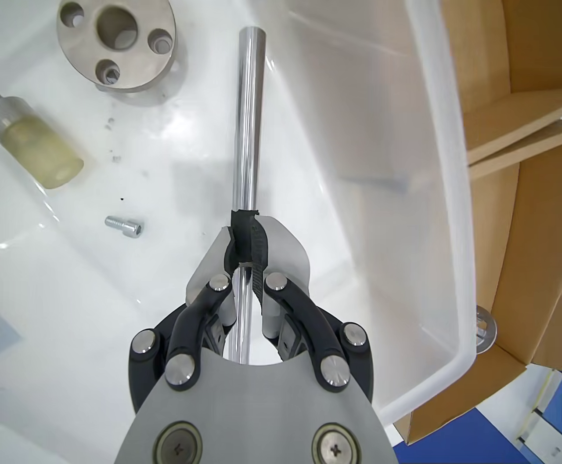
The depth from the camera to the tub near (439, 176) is 8.8 centimeters.
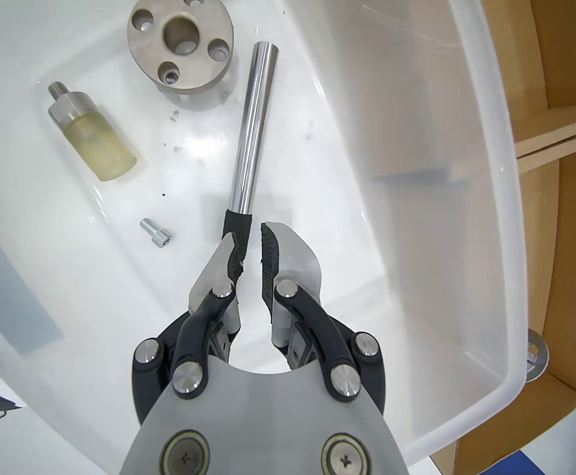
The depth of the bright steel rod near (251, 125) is 13.6 centimeters.
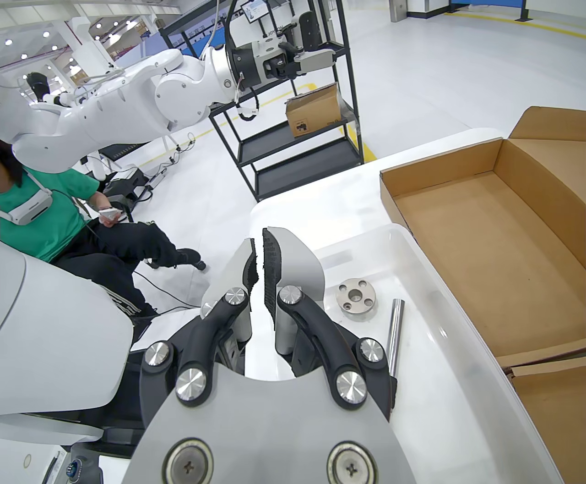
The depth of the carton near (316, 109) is 114.9 centimeters.
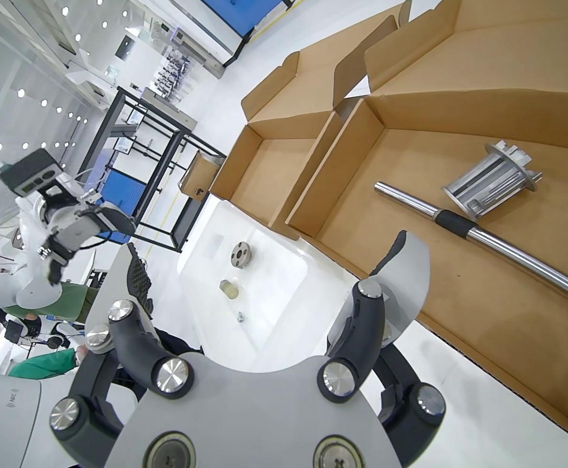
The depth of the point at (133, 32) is 376.6 centimeters.
